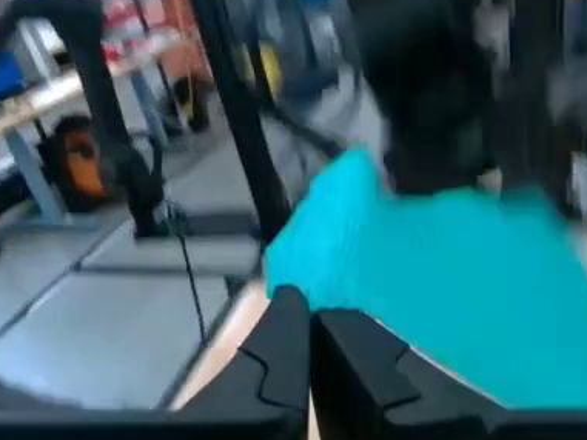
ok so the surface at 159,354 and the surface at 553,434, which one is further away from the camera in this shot The surface at 159,354.
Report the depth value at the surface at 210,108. 4.7 metres.
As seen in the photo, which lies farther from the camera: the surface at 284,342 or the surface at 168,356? The surface at 168,356.
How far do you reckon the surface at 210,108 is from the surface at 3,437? 4.9 metres.
